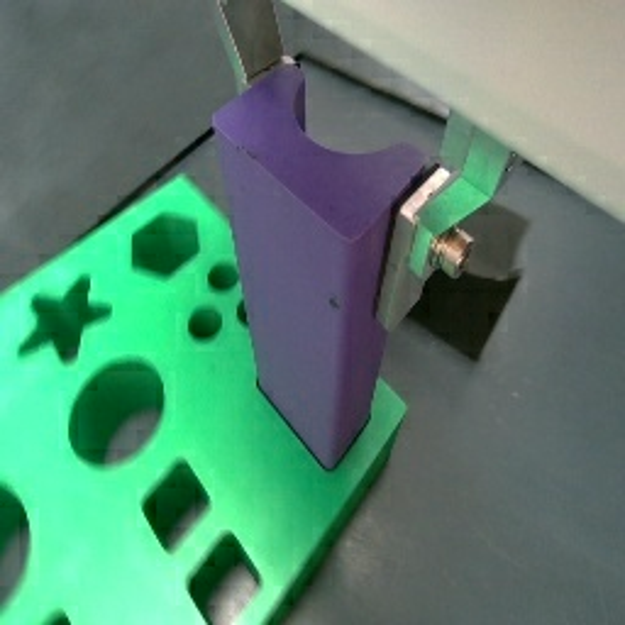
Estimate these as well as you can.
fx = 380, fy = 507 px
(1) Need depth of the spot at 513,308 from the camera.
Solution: Approx. 12.8 in.
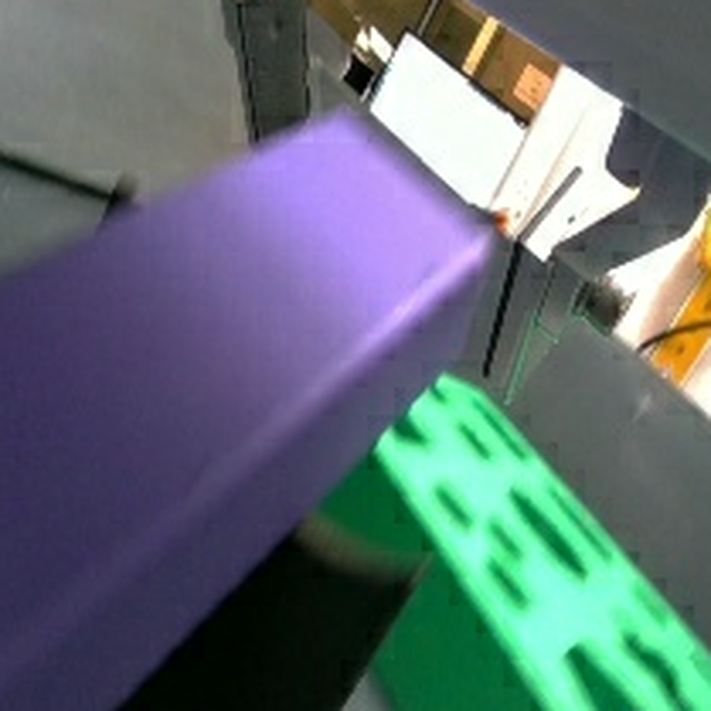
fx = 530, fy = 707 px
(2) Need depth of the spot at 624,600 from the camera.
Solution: Approx. 11.6 in.
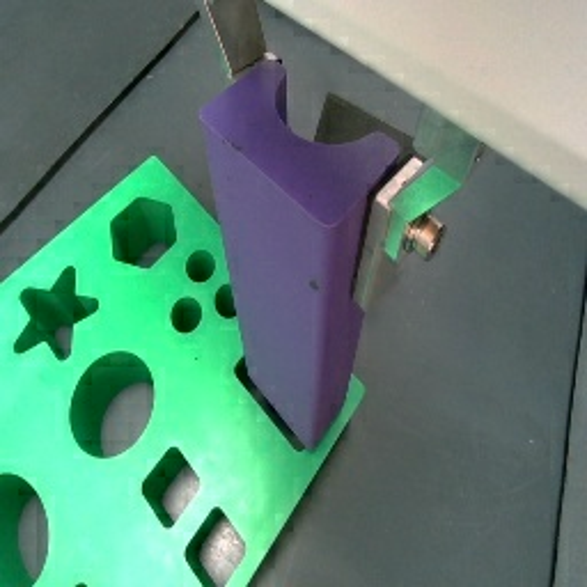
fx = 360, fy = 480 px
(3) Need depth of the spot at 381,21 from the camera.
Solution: Approx. 2.6 in.
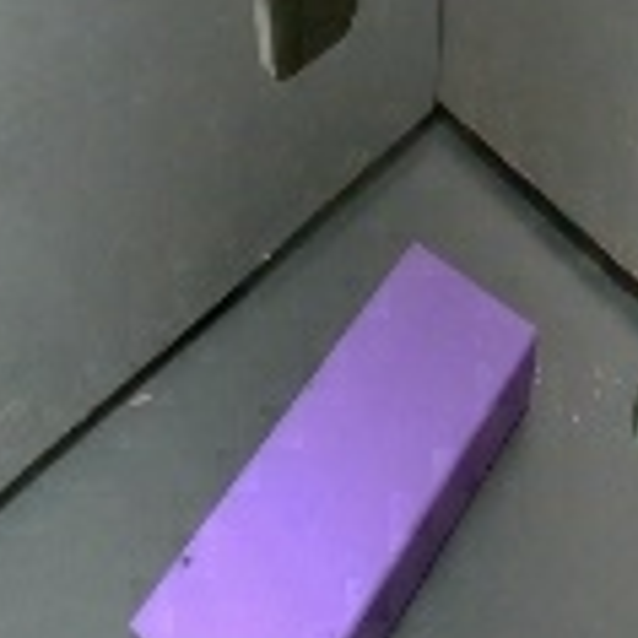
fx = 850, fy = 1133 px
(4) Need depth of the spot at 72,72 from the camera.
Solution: Approx. 13.3 in.
